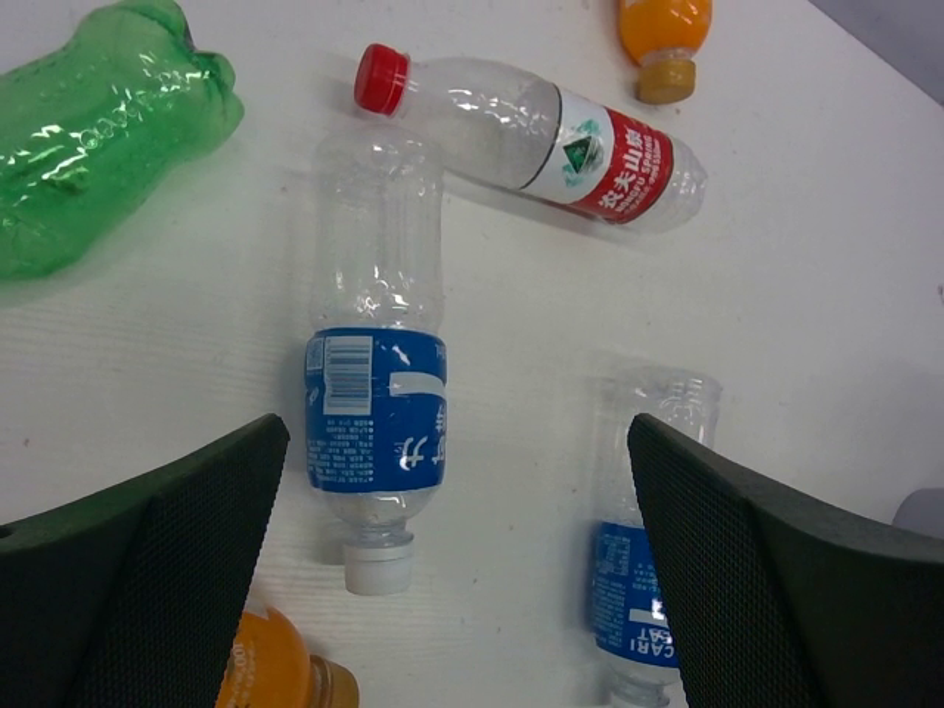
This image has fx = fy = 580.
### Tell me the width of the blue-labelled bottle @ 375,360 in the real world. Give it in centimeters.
6.1

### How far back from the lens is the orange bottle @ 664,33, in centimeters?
40.1

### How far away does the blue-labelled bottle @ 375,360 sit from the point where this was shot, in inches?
9.5

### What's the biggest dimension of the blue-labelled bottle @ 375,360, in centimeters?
24.3

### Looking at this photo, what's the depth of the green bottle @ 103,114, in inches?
8.2

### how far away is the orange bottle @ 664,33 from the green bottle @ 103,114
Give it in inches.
14.1

